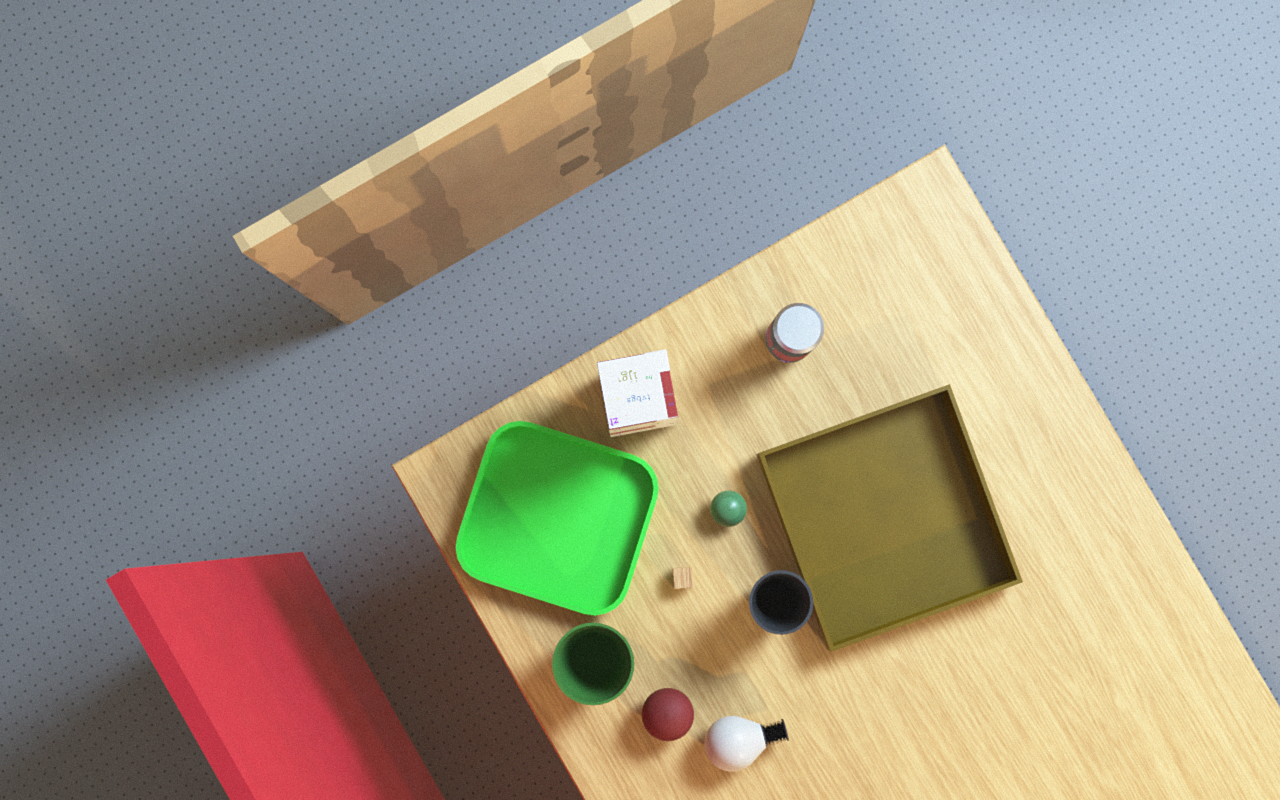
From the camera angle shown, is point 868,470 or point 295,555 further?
point 295,555

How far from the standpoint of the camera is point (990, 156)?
299.1cm

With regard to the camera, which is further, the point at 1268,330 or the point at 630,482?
the point at 1268,330

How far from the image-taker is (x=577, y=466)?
2305mm

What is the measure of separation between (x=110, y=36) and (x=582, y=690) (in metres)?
1.316

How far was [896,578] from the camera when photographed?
2.299 meters

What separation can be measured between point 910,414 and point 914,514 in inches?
4.30

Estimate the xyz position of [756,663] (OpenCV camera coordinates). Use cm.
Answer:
(12.7, 28.7, 229.6)

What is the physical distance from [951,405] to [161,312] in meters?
1.233

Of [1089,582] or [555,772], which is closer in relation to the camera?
[1089,582]

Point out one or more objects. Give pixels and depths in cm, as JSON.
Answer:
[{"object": "block", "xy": [682, 577], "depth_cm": 227.7}, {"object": "tray", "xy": [557, 518], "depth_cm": 230.1}]

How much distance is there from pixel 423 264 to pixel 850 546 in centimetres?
82.5

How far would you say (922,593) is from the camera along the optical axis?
2.298 metres

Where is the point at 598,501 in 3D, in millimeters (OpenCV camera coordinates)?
(-45, 111, 2303)

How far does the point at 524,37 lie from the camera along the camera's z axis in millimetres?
2998

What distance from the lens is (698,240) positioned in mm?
2983

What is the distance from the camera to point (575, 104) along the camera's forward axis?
2.389 m

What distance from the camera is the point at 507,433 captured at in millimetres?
2306
